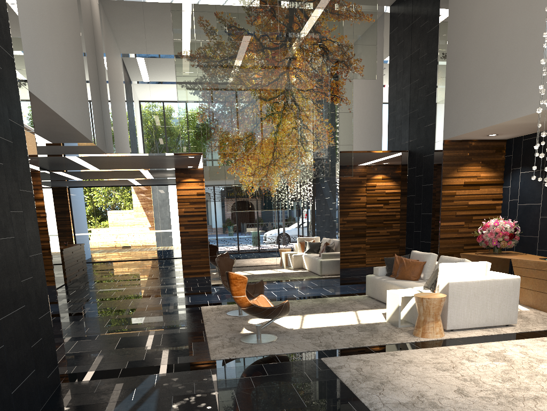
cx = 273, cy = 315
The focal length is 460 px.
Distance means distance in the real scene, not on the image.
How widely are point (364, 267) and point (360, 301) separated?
5056 mm

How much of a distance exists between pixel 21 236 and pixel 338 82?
21.7 feet

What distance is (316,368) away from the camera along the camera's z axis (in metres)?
4.81

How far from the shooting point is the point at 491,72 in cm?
707

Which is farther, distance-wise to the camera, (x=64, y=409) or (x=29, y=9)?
(x=29, y=9)

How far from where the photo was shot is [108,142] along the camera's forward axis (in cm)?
868

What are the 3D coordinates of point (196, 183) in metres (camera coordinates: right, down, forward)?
(-2.00, -3.42, 11.91)

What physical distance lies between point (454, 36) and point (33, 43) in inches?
266

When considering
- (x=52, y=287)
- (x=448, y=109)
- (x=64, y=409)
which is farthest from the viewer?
(x=448, y=109)

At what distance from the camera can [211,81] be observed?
7.95 metres

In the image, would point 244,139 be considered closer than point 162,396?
No

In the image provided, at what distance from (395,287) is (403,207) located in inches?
140

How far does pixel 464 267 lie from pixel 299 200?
3.61 meters

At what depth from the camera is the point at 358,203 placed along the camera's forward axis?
12825 mm

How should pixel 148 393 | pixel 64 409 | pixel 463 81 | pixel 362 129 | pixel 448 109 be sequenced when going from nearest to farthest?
pixel 64 409
pixel 148 393
pixel 463 81
pixel 448 109
pixel 362 129

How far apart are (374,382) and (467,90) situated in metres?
5.94

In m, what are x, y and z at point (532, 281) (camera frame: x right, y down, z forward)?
(4.04, -0.54, 7.17)

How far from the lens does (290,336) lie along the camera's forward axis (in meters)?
6.06

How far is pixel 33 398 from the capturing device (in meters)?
3.85

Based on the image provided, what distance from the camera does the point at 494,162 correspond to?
28.7 ft

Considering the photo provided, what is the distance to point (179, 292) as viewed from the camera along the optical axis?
9.97 meters

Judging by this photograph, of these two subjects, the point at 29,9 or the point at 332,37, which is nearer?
the point at 29,9

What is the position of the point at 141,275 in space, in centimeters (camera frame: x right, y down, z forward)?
(-379, -117, 1321)
